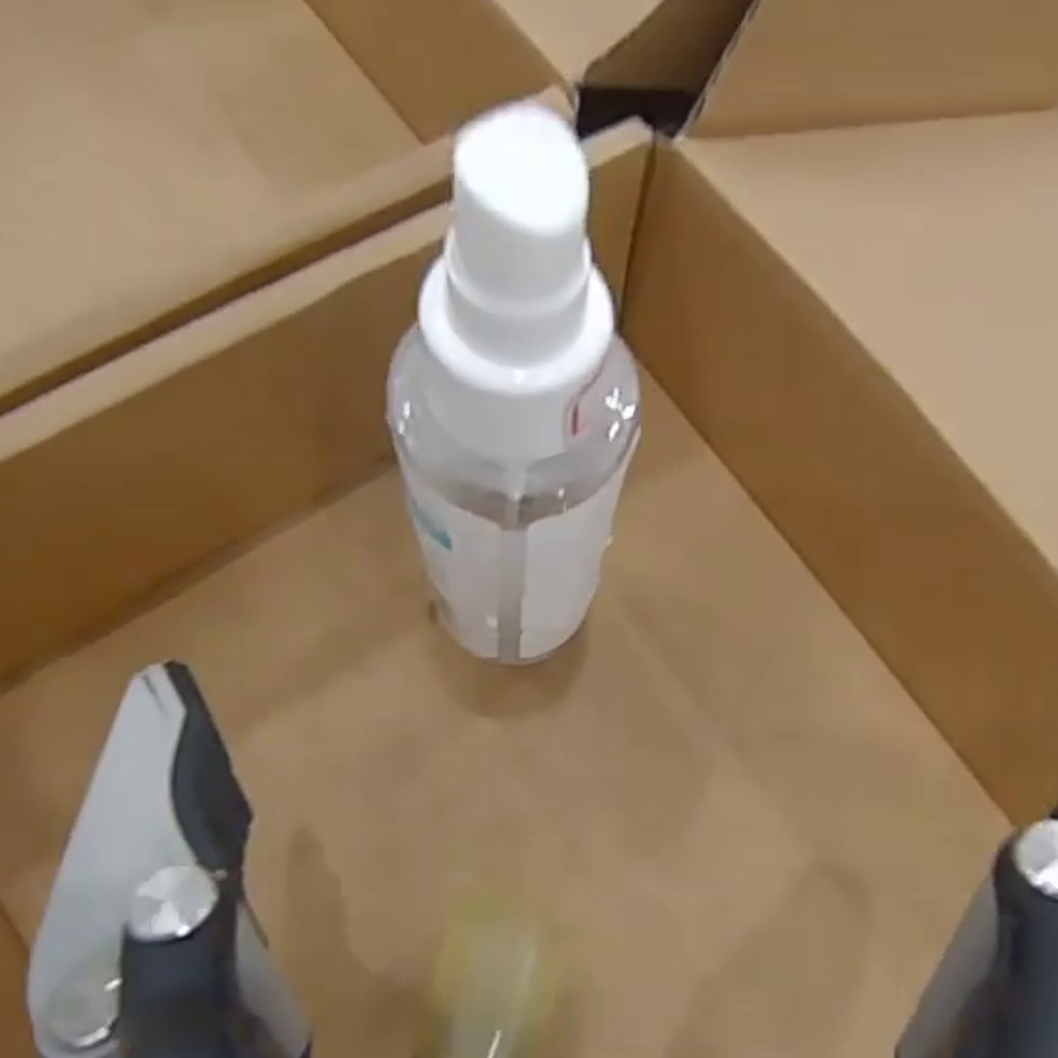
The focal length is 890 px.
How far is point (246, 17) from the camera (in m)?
0.28
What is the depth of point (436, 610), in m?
0.23
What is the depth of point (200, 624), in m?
0.22
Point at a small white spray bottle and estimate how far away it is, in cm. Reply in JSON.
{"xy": [515, 393], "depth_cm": 11.8}
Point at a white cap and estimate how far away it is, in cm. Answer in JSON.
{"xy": [515, 306], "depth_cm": 10.8}
